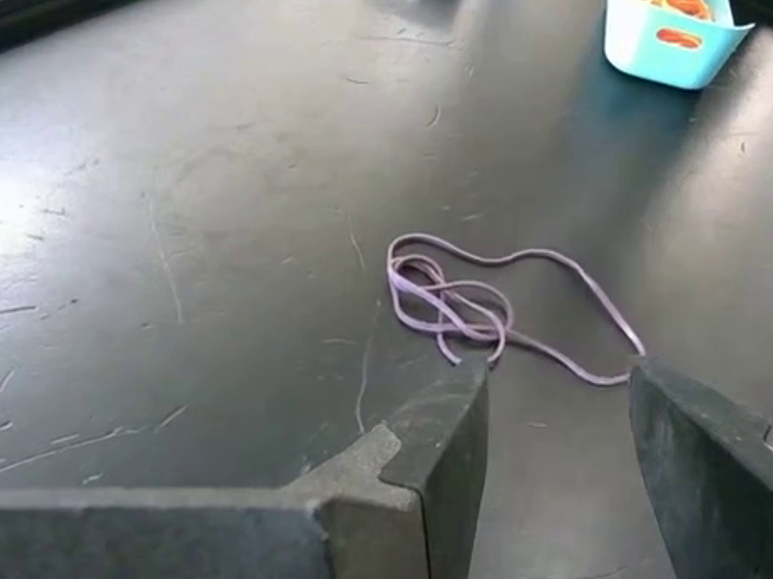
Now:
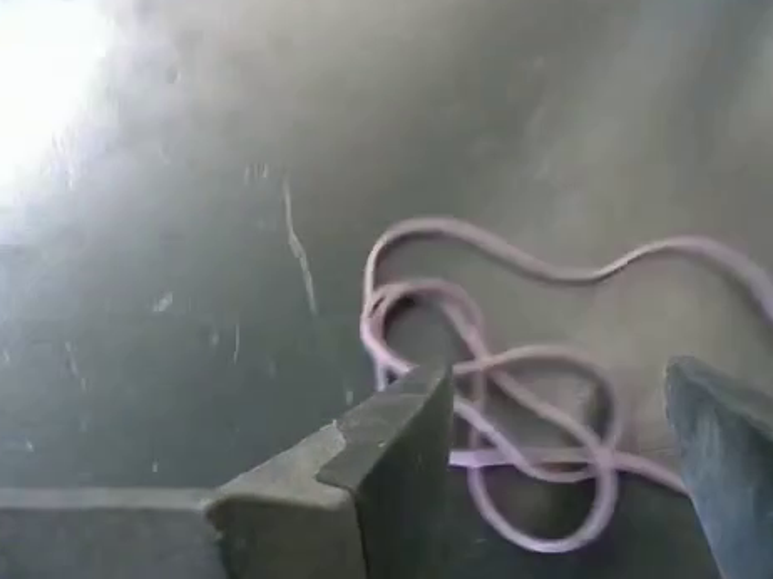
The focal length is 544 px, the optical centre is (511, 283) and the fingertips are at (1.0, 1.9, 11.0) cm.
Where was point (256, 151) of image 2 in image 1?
[334, 201]
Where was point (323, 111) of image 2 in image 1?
[367, 186]
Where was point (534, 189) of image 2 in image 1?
[466, 224]
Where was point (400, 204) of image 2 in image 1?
[404, 226]
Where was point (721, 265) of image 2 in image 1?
[561, 262]
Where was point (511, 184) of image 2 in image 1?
[457, 222]
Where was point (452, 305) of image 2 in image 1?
[428, 265]
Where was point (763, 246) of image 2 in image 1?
[581, 255]
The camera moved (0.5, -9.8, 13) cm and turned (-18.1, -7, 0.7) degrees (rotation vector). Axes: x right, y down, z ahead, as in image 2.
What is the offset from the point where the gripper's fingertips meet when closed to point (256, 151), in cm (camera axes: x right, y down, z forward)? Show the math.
Same point in image 1: (334, 201)
Lens distortion: small
Corrected for the turn = (334, 201) rotated by (18.1, 7, -0.7) degrees = (389, 18)
Shift in x = 389 - 256 = 133 px
Pixels from centre = 389 - 511 = -122 px
Depth = (focal length · move right - pixels from centre · move ahead) / shift = (544 · 0.5 - (-122) · 13) / 133 = (272 - (-1586)) / 133 = 1858 / 133 = 14.0 cm
Right of the camera = (x - centre x) · depth / focal length = (256 - 511) · 14.0 / 544 = -6.6 cm
Down from the camera = (y - centre y) · depth / focal length = (151 - 283) · 14.0 / 544 = -3.4 cm
Offset = (right, down, depth) - fingertips = (-6.6, -3.4, 14.0) - (1.0, 1.9, 11.0) = (-7.6, -5.3, 3.0) cm
Would the fingertips close on that exact spot? no
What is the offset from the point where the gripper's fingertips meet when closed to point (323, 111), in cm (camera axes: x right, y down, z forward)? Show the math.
Same point in image 1: (367, 186)
Lens distortion: small
Corrected for the turn = (367, 186) rotated by (18.1, 7, -0.7) degrees = (422, -2)
Shift in y = -2 - 111 = -113 px
Pixels from centre = -2 - 283 = -285 px
Depth = (focal length · move down - pixels from centre · move ahead) / shift = (544 · (-9.8) - (-285) · 13) / (-113) = (-5331.2 - (-3705)) / (-113) = -1626.2 / (-113) = 14.4 cm
Right of the camera = (x - centre x) · depth / focal length = (323 - 511) · 14.4 / 544 = -5.0 cm
Down from the camera = (y - centre y) · depth / focal length = (111 - 283) · 14.4 / 544 = -4.6 cm
Offset = (right, down, depth) - fingertips = (-5.0, -4.6, 14.4) - (1.0, 1.9, 11.0) = (-6.0, -6.5, 3.4) cm
Would the fingertips close on that exact spot? no
